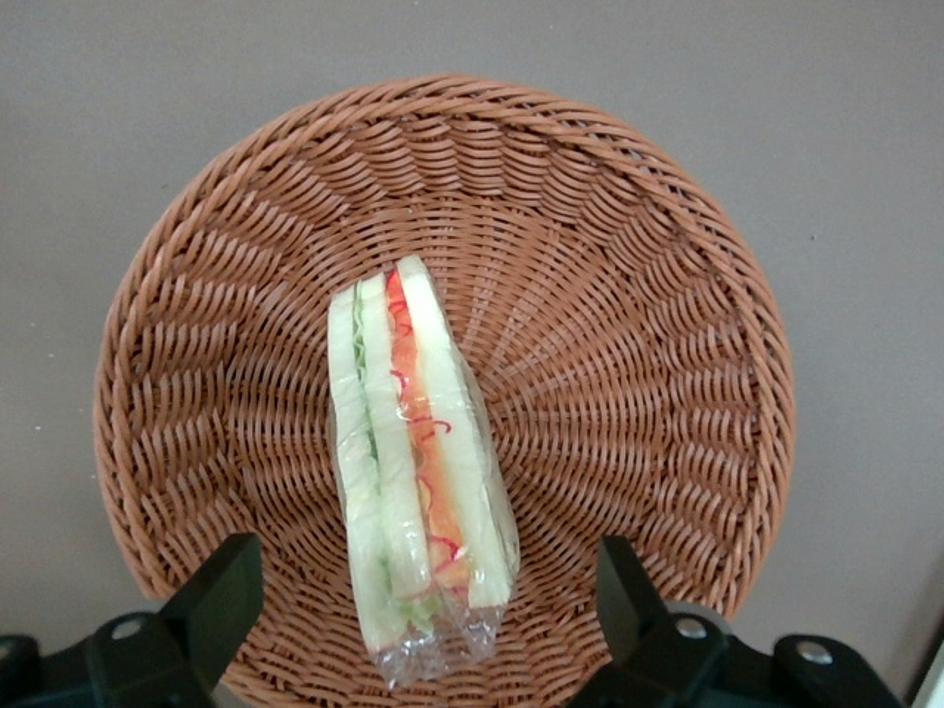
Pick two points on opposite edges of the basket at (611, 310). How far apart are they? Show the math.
Actual span ≈ 28.6 cm
Opposite edges: (96, 390), (791, 390)
Span in the image = 791 − 96 = 695 px
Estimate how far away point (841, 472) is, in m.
0.301
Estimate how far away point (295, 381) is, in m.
0.276
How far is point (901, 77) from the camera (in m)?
0.278
